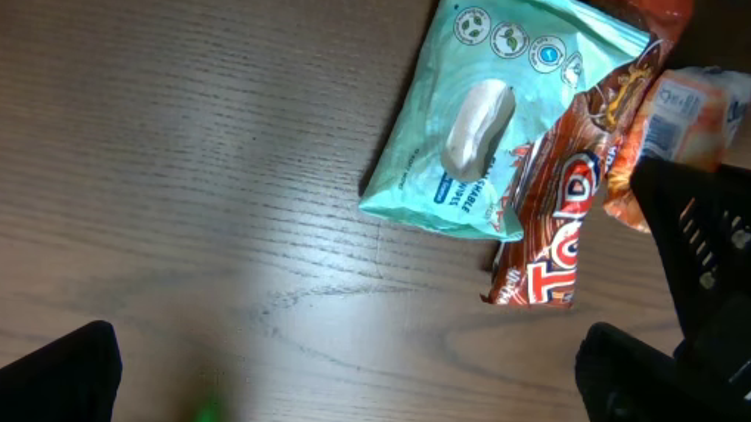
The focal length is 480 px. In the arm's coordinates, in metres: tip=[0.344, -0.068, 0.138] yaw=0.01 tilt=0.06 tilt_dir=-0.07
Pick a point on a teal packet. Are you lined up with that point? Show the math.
Teal packet: pixel (523, 46)
Going straight down, the gripper lands at: (326, 111)
Gap right in the picture ≈ 0.073 m
Gap up in the picture ≈ 0.038 m
Picture right, in the arm's axes = (cos(yaw), sin(yaw)) = (cos(0.01), sin(0.01)) = (1.000, 0.010)
Picture up, in the arm's axes = (-sin(yaw), cos(yaw)) = (-0.010, 1.000)
Move = gap right · picture right + gap up · picture up = 0.073 · (1.000, 0.010) + 0.038 · (-0.010, 1.000) = (0.073, 0.039) m
Goal = tip + move = (0.344, -0.068) + (0.073, 0.039) = (0.417, -0.029) m
Length of the move = √(0.073² + 0.039²) = 0.083 m
Lined up (within 0.02 m)? 0.083 ≥ 0.02, so no
